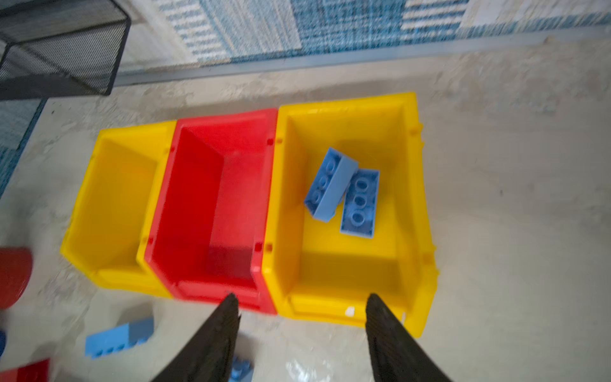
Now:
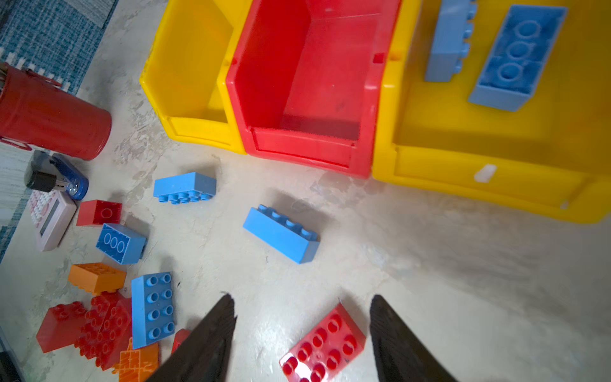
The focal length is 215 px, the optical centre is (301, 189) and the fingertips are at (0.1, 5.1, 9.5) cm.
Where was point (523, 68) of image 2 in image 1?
[365, 214]
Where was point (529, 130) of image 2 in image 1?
[384, 249]
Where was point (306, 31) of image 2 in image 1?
[221, 171]
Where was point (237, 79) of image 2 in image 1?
[155, 255]
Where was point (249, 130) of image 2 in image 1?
[175, 285]
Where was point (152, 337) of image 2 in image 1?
out of view
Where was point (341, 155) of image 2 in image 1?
[253, 301]
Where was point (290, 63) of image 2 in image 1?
[209, 203]
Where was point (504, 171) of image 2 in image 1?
[359, 309]
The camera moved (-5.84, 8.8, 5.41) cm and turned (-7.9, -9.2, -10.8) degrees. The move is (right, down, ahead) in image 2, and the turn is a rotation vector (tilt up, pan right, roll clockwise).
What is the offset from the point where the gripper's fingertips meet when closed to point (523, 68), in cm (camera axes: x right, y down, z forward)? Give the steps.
Same point in image 1: (365, 214)
Lens distortion: small, but non-square pixels can throw off triangulation
Estimated depth ≈ 14.5 cm
Right of the camera ≈ 15.1 cm
Down from the camera ≈ -7.6 cm
Offset = (right, down, depth) - fingertips = (15.1, -7.6, 14.5) - (0.1, 5.1, 9.5) = (15.0, -12.7, 5.0) cm
Is that point where the fingertips would close? no
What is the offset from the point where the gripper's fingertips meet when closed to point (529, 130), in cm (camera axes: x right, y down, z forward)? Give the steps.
Same point in image 1: (384, 249)
Lens distortion: small
With the camera's turn undone = (384, 249) rotated by (7.9, 9.2, 10.8) degrees = (412, 240)
Parallax in x = 412 - 529 = -117 px
Pixels from centre = 412 - 301 = 111 px
Depth = (focal length · move right - pixels from centre · move ahead) / parallax = (215 · (-5.84) - 111 · 5.41) / (-117) = (-1255.6 - 600.51) / (-117) = -1856.11 / (-117) = 15.9 cm
Right of the camera ≈ 16.9 cm
Down from the camera ≈ -4.1 cm
Offset = (right, down, depth) - fingertips = (16.9, -4.1, 15.9) - (0.1, 5.1, 9.5) = (16.8, -9.2, 6.4) cm
Is that point where the fingertips would close? no
